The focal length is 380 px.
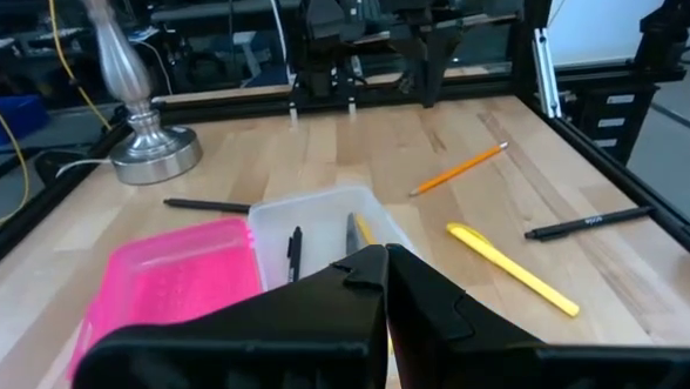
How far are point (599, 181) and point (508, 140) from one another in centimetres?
13.9

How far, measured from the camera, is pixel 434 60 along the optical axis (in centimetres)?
39.3

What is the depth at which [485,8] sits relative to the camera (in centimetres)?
35.5

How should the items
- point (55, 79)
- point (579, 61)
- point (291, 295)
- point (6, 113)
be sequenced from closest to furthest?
point (291, 295), point (579, 61), point (6, 113), point (55, 79)

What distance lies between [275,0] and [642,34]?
2.593ft

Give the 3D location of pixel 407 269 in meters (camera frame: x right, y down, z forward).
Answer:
(0.014, 0.017, 0.087)

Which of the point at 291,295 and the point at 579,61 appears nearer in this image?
the point at 291,295

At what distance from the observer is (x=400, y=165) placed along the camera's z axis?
1.749 ft

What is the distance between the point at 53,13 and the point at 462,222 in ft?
7.553

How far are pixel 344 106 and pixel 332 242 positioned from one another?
1.220ft

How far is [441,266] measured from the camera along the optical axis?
0.367 metres

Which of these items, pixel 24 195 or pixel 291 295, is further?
pixel 24 195

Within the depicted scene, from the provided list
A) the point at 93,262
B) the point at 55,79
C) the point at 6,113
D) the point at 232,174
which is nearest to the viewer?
the point at 93,262

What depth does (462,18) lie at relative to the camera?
0.370 meters

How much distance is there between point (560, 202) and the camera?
43.3cm

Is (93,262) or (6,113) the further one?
(6,113)

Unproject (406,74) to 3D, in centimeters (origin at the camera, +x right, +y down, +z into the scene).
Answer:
(11.1, -21.7, 69.1)

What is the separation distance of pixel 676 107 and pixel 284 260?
3117 mm

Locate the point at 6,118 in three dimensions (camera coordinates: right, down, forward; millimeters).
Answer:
(-2650, -597, 2894)

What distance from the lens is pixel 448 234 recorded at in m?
0.404

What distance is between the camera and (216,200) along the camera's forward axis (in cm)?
49.4

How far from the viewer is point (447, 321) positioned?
2.52 inches

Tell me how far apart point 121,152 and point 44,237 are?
0.162 meters
